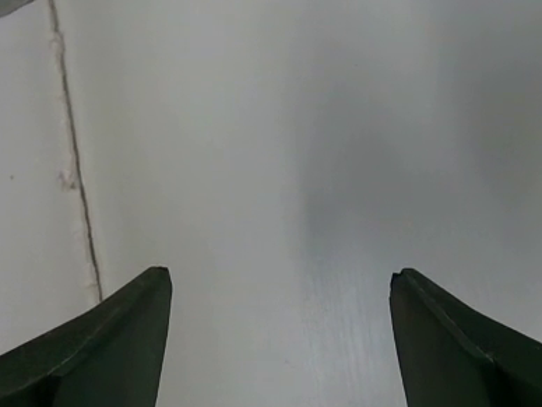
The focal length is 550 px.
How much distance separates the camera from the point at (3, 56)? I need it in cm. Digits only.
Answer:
38.1
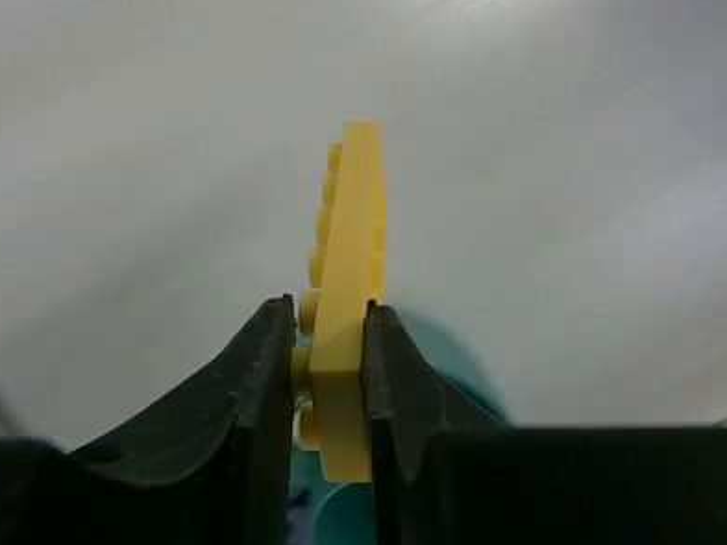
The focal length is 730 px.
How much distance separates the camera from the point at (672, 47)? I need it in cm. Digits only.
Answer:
38.0
